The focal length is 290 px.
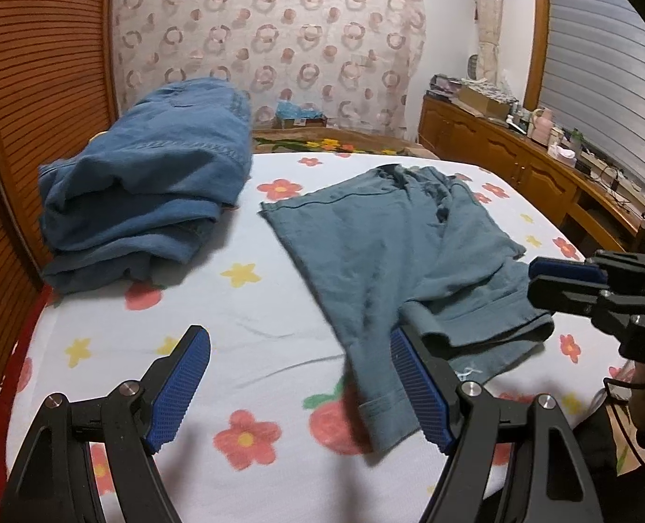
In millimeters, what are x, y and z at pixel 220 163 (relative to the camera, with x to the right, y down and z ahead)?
(-87, -85, 230)

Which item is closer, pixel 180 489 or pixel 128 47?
pixel 180 489

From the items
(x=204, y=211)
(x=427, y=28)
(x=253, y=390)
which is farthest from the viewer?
(x=427, y=28)

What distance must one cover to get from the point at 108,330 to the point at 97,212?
0.097 meters

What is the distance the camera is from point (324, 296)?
221 millimetres

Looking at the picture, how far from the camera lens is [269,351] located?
0.606 feet

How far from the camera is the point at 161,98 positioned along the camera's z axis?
0.946ft

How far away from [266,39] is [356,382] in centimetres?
216.8

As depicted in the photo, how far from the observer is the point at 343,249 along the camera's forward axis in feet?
0.868

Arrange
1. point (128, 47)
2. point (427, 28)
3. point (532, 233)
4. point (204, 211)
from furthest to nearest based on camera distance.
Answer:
point (427, 28)
point (128, 47)
point (532, 233)
point (204, 211)

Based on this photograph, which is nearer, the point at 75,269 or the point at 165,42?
the point at 75,269

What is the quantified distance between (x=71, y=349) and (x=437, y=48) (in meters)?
2.599

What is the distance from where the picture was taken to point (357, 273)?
243 millimetres

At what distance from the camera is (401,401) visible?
0.504 ft

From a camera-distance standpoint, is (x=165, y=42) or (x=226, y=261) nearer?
(x=226, y=261)

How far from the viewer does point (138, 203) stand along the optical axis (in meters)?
0.202

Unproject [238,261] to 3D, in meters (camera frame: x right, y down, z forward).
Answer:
(-0.074, 0.000, 0.248)

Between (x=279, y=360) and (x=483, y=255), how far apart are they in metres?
0.236

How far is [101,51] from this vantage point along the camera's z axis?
0.662 m

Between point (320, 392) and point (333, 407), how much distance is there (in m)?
0.013

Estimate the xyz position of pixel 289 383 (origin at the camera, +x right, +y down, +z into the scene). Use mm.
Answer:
(-20, 76, 169)

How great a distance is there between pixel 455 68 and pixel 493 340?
251.2 cm

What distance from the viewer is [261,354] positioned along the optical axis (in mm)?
182
